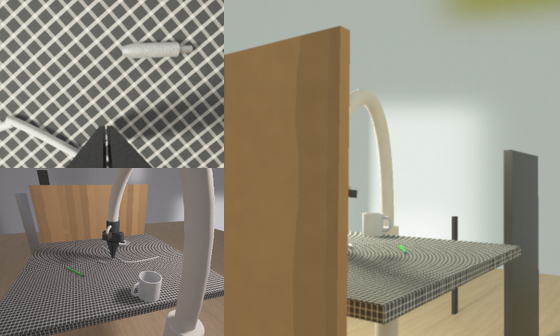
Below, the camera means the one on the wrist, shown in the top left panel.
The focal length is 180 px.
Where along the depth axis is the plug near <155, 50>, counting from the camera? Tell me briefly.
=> Around 127 millimeters.
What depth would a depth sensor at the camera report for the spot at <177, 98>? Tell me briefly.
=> About 146 millimeters.
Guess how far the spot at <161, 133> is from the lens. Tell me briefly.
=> Somewhere near 150 millimeters.
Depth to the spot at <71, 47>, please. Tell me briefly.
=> 134 millimeters.
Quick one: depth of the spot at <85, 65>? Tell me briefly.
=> I'd say 137 millimeters.
